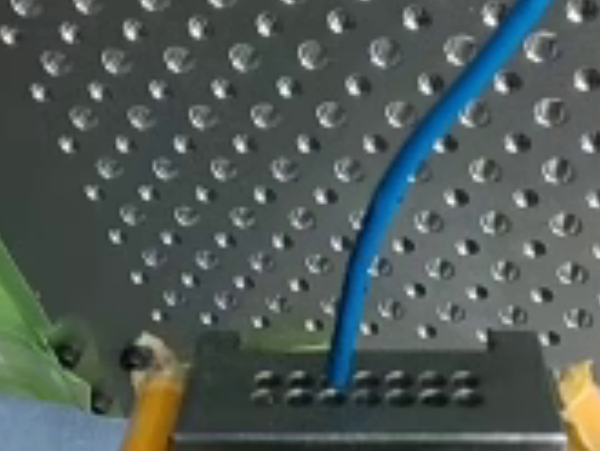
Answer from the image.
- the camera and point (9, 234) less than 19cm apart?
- No
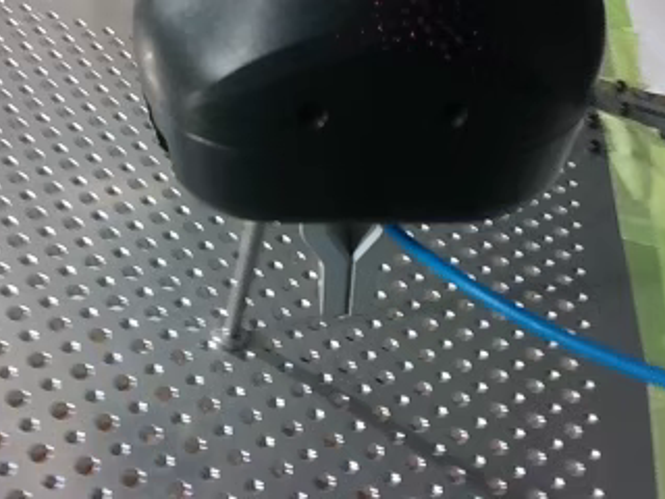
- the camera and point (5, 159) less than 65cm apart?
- Yes
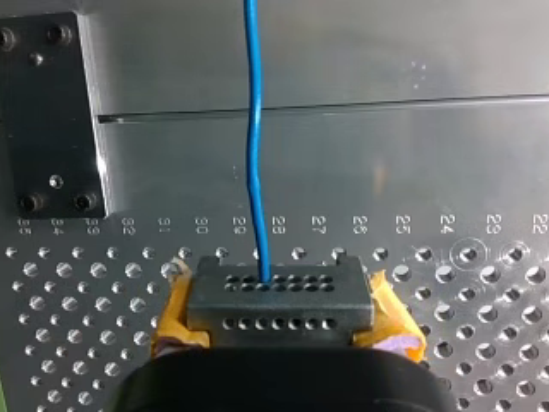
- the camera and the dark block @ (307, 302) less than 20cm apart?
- Yes
